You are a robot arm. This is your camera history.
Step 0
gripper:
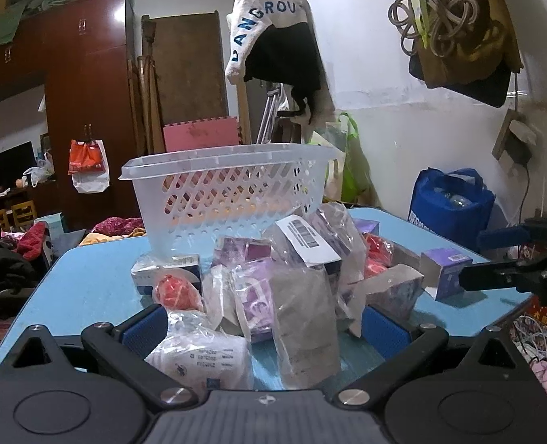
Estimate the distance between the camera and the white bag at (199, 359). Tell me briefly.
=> About 15.2cm from the camera.
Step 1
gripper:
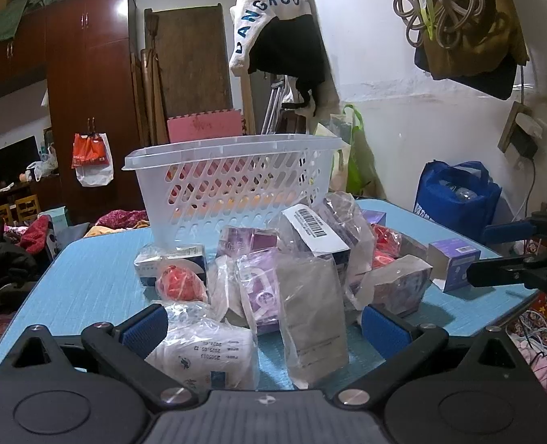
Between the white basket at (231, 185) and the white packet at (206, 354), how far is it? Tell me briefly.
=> I get 23.7cm.
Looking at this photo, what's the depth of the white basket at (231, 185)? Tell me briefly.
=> That's 35.5cm.
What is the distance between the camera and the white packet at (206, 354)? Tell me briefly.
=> It's 14.9cm away.
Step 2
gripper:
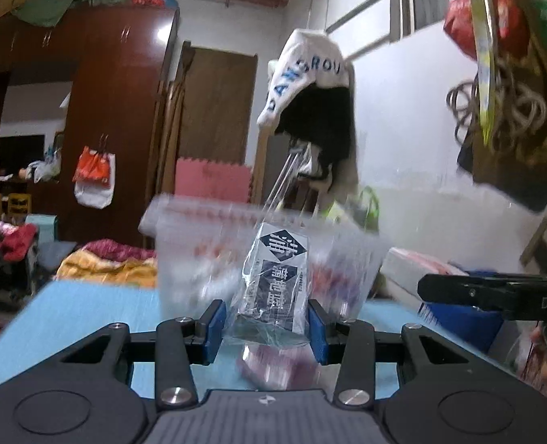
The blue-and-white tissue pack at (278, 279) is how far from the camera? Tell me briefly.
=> Its depth is about 15.8cm.
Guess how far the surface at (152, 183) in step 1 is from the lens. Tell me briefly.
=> Maybe 32.5cm.
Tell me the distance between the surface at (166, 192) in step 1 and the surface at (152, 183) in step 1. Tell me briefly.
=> Just about 1.9cm.
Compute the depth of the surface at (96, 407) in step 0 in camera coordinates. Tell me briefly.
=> I'd say 4.6cm.
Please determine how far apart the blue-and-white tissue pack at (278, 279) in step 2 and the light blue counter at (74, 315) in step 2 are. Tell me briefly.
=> Just about 25.7cm.
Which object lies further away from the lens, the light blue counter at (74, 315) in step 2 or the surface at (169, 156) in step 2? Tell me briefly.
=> The farther one is the surface at (169, 156) in step 2.
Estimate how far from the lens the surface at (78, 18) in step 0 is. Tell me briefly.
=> The surface at (78, 18) in step 0 sits about 169.4cm away.
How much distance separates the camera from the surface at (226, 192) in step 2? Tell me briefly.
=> Around 285.0cm.
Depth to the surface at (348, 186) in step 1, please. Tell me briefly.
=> Approximately 115.7cm.
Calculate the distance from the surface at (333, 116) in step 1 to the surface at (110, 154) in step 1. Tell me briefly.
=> Roughly 179.4cm in a straight line.
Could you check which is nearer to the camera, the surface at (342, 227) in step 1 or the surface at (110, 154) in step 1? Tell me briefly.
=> The surface at (342, 227) in step 1 is in front.
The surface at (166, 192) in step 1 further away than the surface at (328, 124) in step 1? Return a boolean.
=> False
